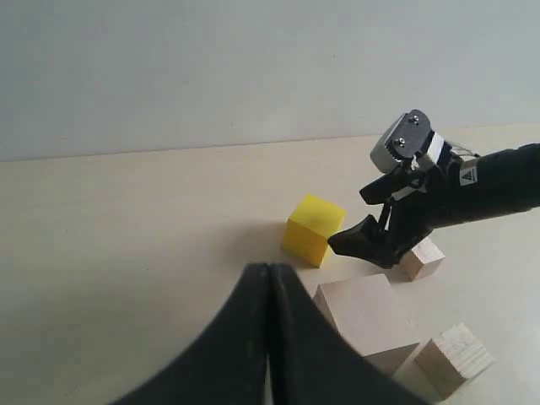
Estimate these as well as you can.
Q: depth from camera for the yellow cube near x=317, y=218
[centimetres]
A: 53.1
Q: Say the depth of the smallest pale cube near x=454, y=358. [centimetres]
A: 43.3
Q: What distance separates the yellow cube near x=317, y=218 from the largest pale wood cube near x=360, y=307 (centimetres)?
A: 13.7
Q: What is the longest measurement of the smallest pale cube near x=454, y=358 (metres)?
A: 0.069
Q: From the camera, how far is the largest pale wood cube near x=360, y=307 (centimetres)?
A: 42.5
